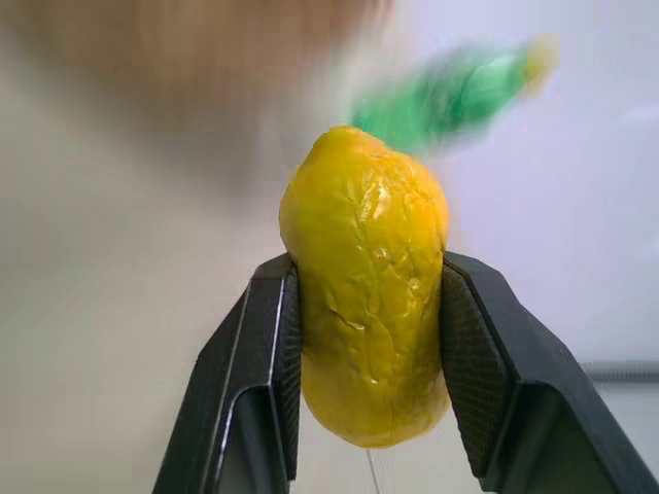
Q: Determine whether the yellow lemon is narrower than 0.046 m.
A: Yes
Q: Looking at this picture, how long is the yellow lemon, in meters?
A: ~0.069 m
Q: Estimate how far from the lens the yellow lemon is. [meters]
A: ~0.077 m
